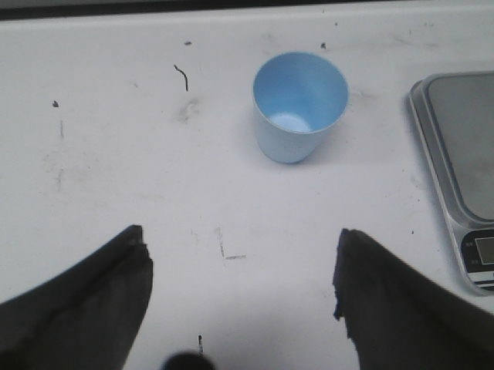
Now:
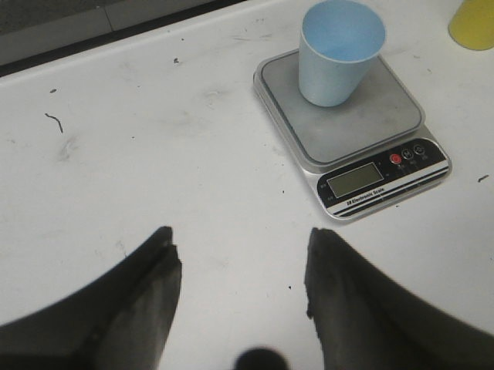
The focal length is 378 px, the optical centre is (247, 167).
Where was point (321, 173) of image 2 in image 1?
[470, 228]
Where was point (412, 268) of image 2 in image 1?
out of view
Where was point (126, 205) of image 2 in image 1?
[234, 190]
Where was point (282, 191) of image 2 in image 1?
[412, 231]
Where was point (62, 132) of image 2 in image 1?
[187, 90]
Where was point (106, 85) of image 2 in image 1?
[243, 52]
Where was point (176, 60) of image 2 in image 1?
[323, 45]
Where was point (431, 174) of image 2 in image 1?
out of view
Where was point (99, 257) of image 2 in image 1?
[195, 237]
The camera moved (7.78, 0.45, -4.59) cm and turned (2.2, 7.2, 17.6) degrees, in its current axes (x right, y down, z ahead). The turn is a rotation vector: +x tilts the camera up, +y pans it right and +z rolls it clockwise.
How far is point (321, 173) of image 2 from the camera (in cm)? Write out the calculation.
Same point in image 1: (470, 228)
Lens distortion: small
Without the rotation = (470, 228) rotated by (-2.2, -7.2, -17.6) degrees = (421, 179)
Shift in x = 421 - 321 = 100 px
Pixels from centre = 421 - 247 = 174 px
Depth = (focal length * move right - pixels from centre * move ahead) / shift = (378 * 7.78 - 174 * (-4.59)) / 100 = (2940.84 - (-798.66)) / 100 = 3739.5 / 100 = 37.4 cm
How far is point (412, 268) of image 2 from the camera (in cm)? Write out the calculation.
Same point in image 1: out of view, so can't triangulate
Estimated depth: about 36.1 cm
